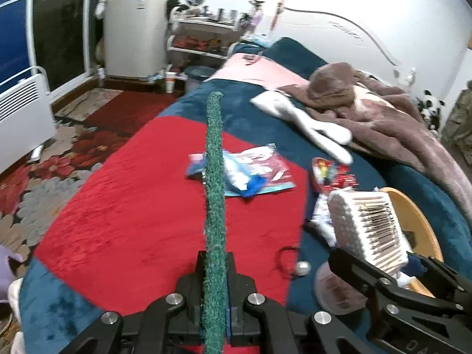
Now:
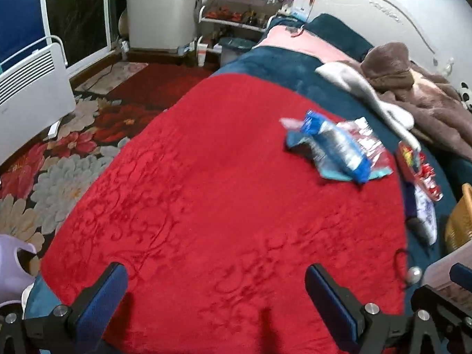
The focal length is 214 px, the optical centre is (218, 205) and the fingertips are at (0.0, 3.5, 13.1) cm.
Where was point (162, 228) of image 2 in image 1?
[104, 230]
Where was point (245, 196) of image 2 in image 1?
[153, 210]
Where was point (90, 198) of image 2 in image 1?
[64, 215]
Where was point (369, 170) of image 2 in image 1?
[260, 187]
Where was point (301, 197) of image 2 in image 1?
[190, 209]
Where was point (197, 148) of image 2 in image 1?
[131, 179]
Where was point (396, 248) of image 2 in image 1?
[283, 246]
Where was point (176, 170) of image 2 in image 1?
[115, 195]
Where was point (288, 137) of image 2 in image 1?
[188, 168]
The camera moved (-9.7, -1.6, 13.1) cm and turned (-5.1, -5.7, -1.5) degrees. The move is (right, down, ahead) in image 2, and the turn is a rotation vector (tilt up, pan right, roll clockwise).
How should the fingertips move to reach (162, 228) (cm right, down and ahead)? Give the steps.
Match in image 1: (104, 230)
Lens distortion: too large to triangulate
Estimated depth ~ 17.3 cm
Right of the camera ~ -4.7 cm
Down from the camera ~ 1.9 cm
From the fingertips = (right, down, depth) - fingertips = (-4.7, 1.9, 17.3) - (0.0, 3.5, 13.1) = (-4.7, -1.6, 4.2) cm
Is that point where the fingertips would close? no
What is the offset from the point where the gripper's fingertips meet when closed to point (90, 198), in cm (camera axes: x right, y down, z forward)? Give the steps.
Match in image 1: (64, 215)
Lens distortion: too large to triangulate
Estimated depth ~ 19.2 cm
Right of the camera ~ -13.3 cm
Down from the camera ~ -0.7 cm
From the fingertips = (right, down, depth) - fingertips = (-13.3, -0.7, 19.2) - (0.0, 3.5, 13.1) = (-13.3, -4.2, 6.1) cm
Is that point where the fingertips would close? no
